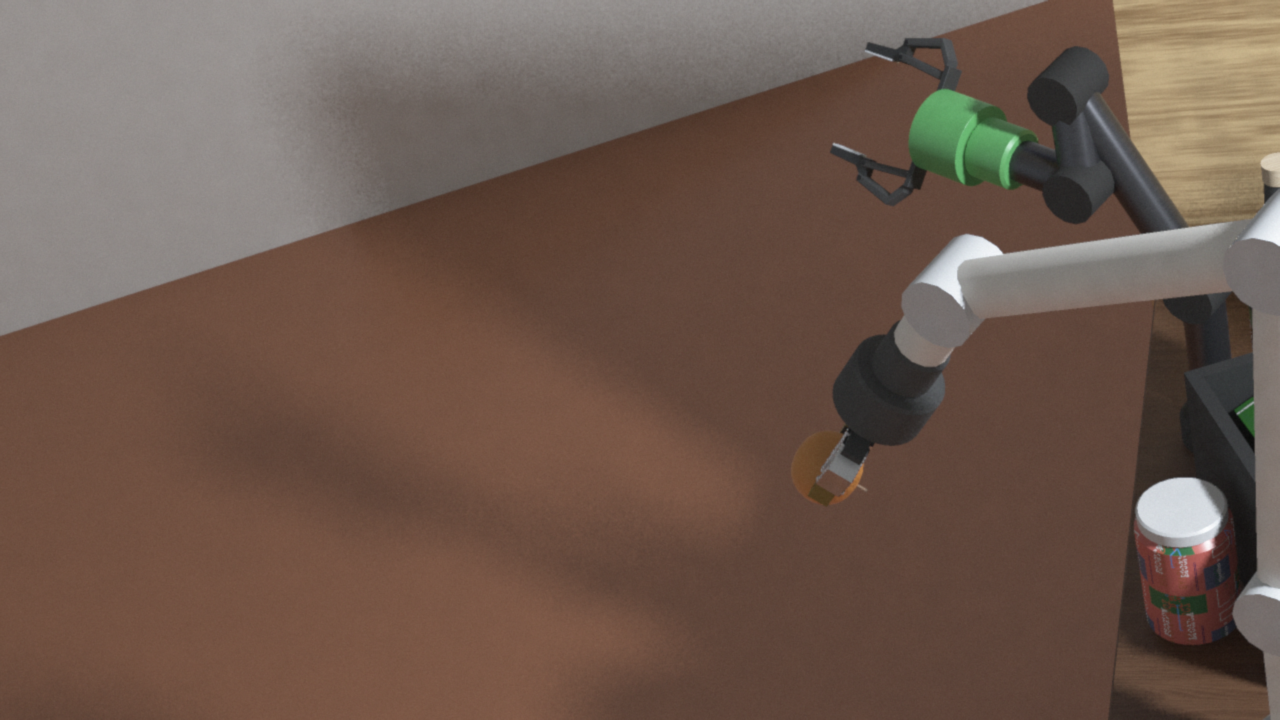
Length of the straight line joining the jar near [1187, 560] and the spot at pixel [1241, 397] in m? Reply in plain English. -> Straight-line distance, the jar near [1187, 560] to the spot at pixel [1241, 397]: 0.19 m.
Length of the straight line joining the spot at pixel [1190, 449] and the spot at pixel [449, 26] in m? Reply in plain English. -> Straight-line distance, the spot at pixel [1190, 449] to the spot at pixel [449, 26]: 2.37 m.
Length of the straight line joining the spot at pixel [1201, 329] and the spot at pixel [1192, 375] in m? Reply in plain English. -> Straight-line distance, the spot at pixel [1201, 329] to the spot at pixel [1192, 375]: 0.10 m.
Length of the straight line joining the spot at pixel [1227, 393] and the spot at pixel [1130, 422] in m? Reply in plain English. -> Straight-line distance, the spot at pixel [1227, 393] to the spot at pixel [1130, 422]: 1.42 m.
